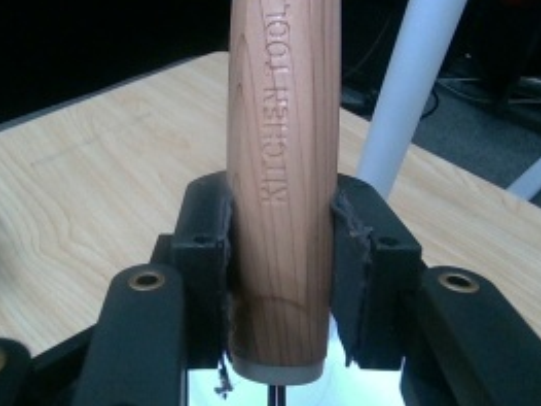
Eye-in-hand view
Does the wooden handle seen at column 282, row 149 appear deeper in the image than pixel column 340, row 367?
no

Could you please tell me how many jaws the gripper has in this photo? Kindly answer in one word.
Two

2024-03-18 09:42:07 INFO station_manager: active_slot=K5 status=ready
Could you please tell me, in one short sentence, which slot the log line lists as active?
The active slot is K5.

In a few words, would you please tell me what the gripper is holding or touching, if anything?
A wooden handle

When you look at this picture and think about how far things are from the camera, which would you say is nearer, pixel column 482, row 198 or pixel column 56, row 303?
pixel column 56, row 303

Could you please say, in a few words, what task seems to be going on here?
Gripping a kitchen tool

